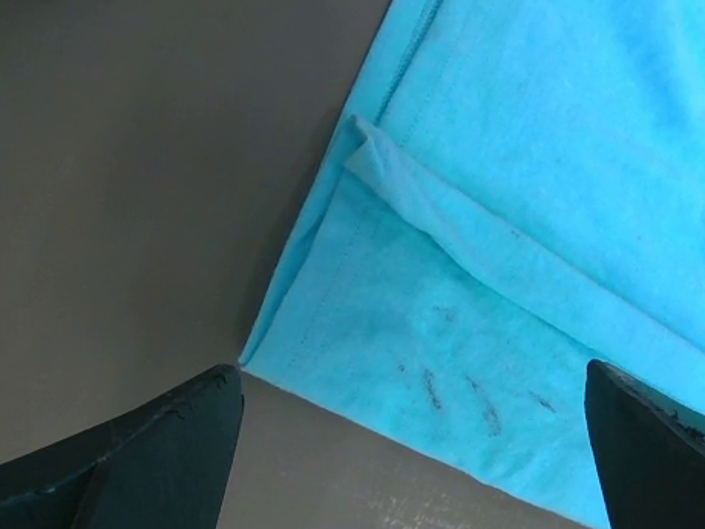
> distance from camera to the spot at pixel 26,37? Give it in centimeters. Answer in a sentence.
Along the camera's viewing axis, the spot at pixel 26,37 is 19.7 cm out.
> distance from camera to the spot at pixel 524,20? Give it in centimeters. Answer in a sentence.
Along the camera's viewing axis, the spot at pixel 524,20 is 22.6 cm out.
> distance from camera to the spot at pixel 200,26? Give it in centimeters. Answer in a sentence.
Along the camera's viewing axis, the spot at pixel 200,26 is 20.6 cm out.
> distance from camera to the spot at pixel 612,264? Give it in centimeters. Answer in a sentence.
Along the camera's viewing axis, the spot at pixel 612,264 is 22.8 cm out.
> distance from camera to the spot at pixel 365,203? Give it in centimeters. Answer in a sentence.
Along the camera's viewing axis, the spot at pixel 365,203 is 21.1 cm out.
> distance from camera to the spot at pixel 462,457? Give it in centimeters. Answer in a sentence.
Along the camera's viewing axis, the spot at pixel 462,457 is 21.4 cm out.
